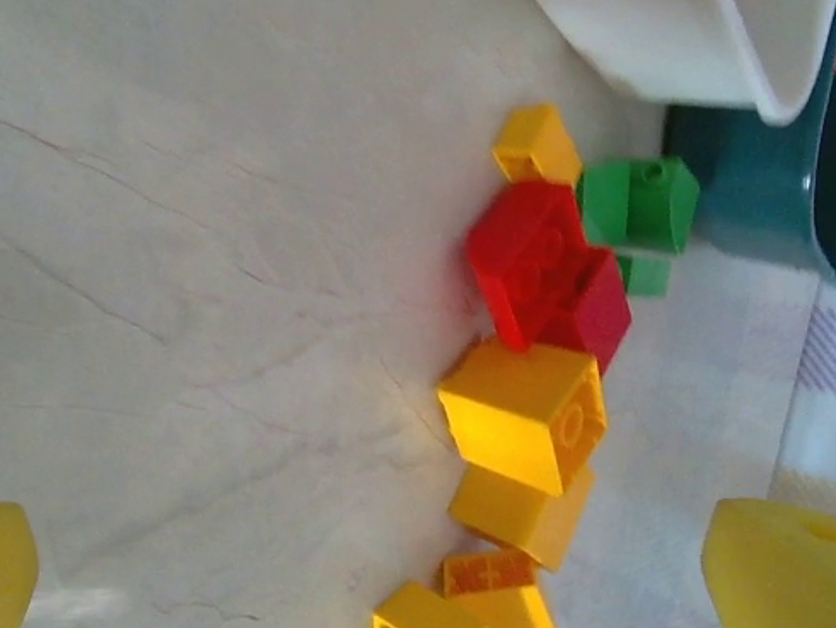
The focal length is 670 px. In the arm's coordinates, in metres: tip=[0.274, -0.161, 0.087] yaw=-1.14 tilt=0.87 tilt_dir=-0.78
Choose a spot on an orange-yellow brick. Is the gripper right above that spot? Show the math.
Orange-yellow brick: pixel (495, 584)
Where the gripper would land: (114, 414)
Gap right in the picture: about 0.120 m
Gap up in the picture: about -0.091 m
Picture right, in the arm's axes = (cos(yaw), sin(yaw)) = (cos(-1.14), sin(-1.14)) = (0.418, -0.909)
Picture up, in the arm's axes = (-sin(yaw), cos(yaw)) = (0.909, 0.418)
Move = gap right * picture right + gap up * picture up = 0.120 * (0.418, -0.909) + (-0.091) * (0.909, 0.418) = (-0.033, -0.147) m
New position = tip + move = (0.274, -0.161) + (-0.033, -0.147) = (0.241, -0.308) m
Length of the move = sqrt((-0.033)^2 + (-0.147)^2) = 0.151 m
Lined up (within 0.02 m)? 0.151 >= 0.02, so no
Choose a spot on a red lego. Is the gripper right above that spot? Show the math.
Red lego: pixel (545, 282)
Where the gripper would land: (114, 414)
Gap right in the picture: about 0.134 m
Gap up in the picture: about 0.012 m
Picture right, in the arm's axes = (cos(yaw), sin(yaw)) = (cos(-1.14), sin(-1.14)) = (0.418, -0.909)
Picture up, in the arm's axes = (-sin(yaw), cos(yaw)) = (0.909, 0.418)
Move = gap right * picture right + gap up * picture up = 0.134 * (0.418, -0.909) + 0.012 * (0.909, 0.418) = (0.067, -0.117) m
New position = tip + move = (0.274, -0.161) + (0.067, -0.117) = (0.341, -0.278) m
Length of the move = sqrt(0.067^2 + (-0.117)^2) = 0.135 m
Lined up (within 0.02 m)? 0.135 >= 0.02, so no
